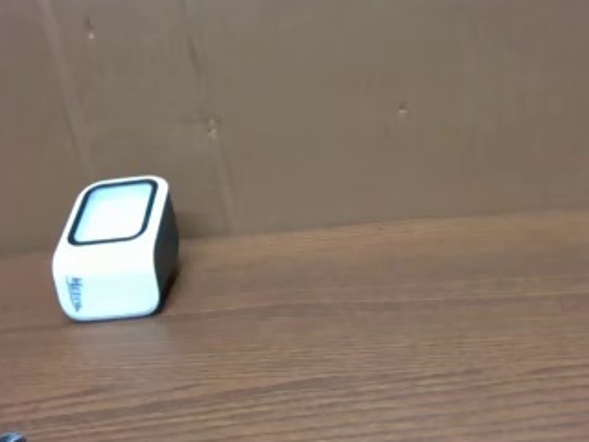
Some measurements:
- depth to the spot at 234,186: 64.3 centimetres
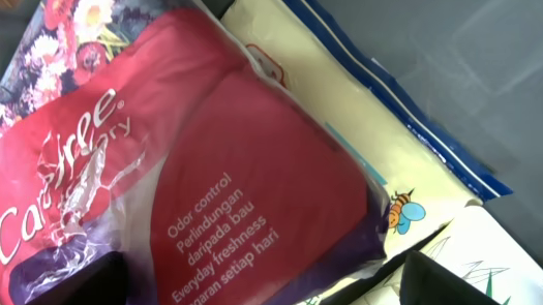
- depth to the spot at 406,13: 13.9 centimetres
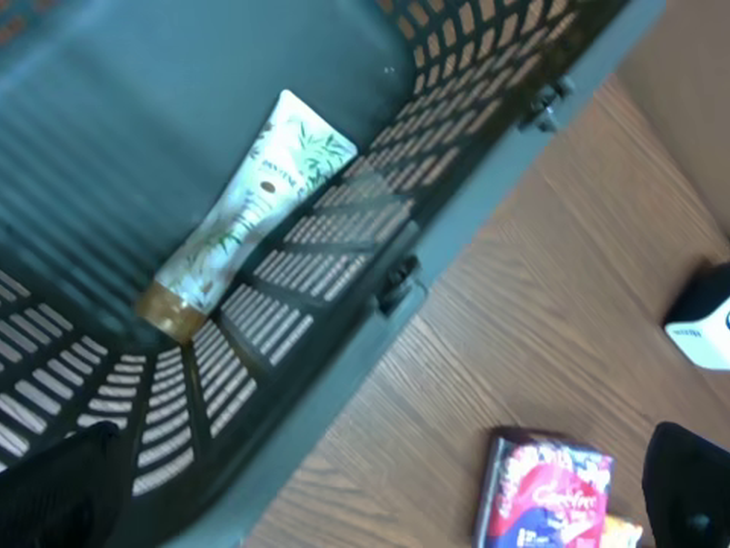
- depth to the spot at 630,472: 58.0 centimetres
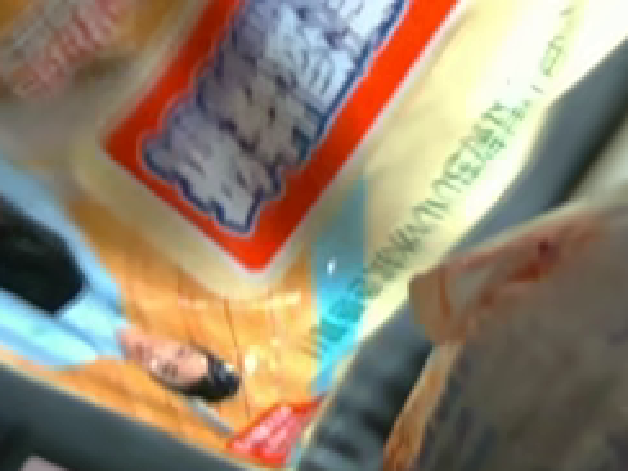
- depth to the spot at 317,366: 19.1 centimetres
